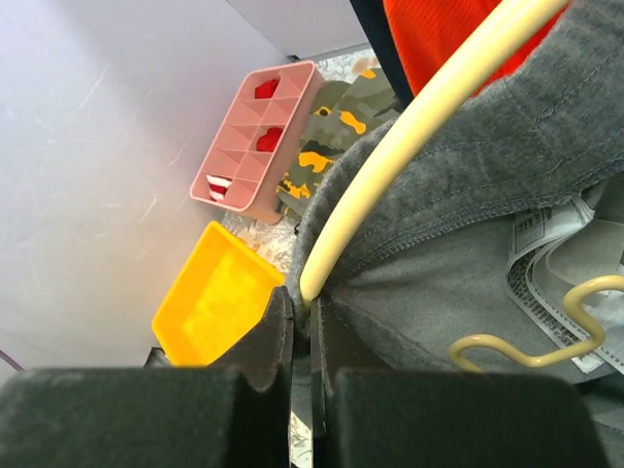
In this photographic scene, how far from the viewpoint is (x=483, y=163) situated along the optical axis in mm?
153

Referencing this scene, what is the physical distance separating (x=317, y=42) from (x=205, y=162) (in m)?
0.361

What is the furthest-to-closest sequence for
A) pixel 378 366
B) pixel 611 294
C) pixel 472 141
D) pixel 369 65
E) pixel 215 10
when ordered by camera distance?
pixel 215 10 → pixel 369 65 → pixel 611 294 → pixel 472 141 → pixel 378 366

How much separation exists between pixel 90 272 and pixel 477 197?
0.772 m

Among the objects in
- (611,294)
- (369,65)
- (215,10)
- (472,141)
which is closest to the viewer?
(472,141)

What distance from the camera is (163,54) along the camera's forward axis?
2.617 ft

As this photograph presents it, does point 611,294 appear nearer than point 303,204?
Yes

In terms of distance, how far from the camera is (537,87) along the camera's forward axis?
5.51 inches

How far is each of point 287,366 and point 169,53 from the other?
867 millimetres

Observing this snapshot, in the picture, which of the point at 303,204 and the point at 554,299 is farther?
the point at 303,204

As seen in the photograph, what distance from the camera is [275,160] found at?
0.698 m

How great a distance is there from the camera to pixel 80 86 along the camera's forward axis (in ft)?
2.322

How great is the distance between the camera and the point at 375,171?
0.097 metres

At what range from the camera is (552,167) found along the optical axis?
0.151 metres

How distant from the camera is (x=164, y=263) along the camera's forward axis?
0.849 metres

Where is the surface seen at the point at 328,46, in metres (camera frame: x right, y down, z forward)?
(0.036, -0.411, 0.896)

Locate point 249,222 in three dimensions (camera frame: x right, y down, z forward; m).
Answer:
(-0.127, -0.024, 0.819)

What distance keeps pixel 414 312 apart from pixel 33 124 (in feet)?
2.427

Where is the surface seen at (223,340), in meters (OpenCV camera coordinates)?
(-0.160, 0.193, 0.724)

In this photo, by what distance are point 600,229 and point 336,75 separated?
0.730 meters

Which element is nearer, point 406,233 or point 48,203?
point 406,233

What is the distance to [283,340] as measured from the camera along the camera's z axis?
9.2 cm

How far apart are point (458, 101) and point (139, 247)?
2.696ft
